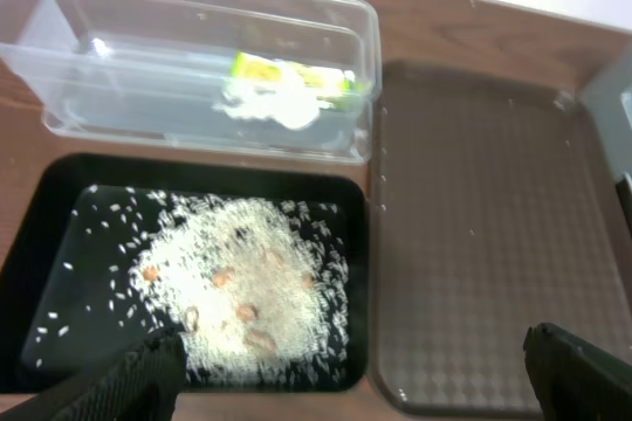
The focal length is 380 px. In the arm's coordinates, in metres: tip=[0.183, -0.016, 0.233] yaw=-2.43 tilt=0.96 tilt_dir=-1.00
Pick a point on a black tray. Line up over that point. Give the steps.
Black tray: at (7, 374)
Spot straight below the gripper: (291, 389)
Gap right in the picture ≈ -0.200 m
Gap up in the picture ≈ 0.005 m
Picture right, in the arm's axes = (cos(yaw), sin(yaw)) = (cos(-2.43), sin(-2.43)) = (-0.757, -0.653)
Picture up, in the arm's axes = (-sin(yaw), cos(yaw)) = (0.653, -0.757)
Move = gap right × picture right + gap up × picture up = -0.200 × (-0.757, -0.653) + 0.005 × (0.653, -0.757) = (0.155, 0.127) m
New position = tip + move = (0.183, -0.016) + (0.155, 0.127) = (0.338, 0.111) m
Distance to move = √(0.155² + 0.127²) = 0.200 m
Lined up before the move (within 0.02 m)? 0.200 ≥ 0.02, so no
